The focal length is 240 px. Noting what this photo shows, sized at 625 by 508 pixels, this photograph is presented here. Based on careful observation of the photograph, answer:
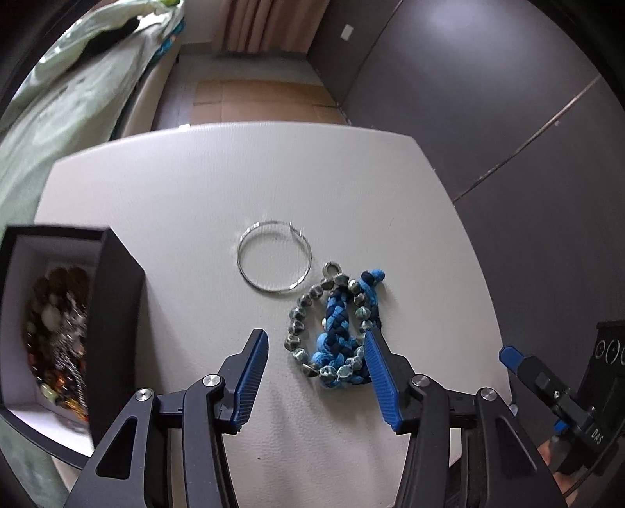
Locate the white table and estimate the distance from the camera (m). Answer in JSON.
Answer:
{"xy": [164, 188], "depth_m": 0.149}

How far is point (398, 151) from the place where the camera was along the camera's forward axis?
0.245 m

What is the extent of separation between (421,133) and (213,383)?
80.8 centimetres

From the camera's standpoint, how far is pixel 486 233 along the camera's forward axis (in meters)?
0.495

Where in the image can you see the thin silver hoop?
[274, 256]

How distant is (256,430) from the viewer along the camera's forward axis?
11.8 centimetres

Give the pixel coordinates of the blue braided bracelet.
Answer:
[339,332]

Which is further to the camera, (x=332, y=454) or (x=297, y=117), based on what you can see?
(x=297, y=117)

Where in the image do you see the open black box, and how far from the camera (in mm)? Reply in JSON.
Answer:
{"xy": [117, 297], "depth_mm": 89}

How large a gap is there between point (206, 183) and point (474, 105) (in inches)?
26.49

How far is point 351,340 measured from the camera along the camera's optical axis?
0.147 m

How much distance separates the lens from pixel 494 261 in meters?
0.485

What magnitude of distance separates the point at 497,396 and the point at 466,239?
0.710 ft

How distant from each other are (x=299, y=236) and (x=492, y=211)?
21.82 inches

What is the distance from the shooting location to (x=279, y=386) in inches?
5.23

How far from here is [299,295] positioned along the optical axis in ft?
0.516

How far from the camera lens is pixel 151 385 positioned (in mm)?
107

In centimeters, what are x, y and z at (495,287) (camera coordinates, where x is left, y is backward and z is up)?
(-46.4, -49.0, -4.1)

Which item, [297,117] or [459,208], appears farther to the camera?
[297,117]

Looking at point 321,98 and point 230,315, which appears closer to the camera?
point 230,315

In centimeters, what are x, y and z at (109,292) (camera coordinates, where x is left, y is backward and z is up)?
(9.4, -8.0, -0.9)
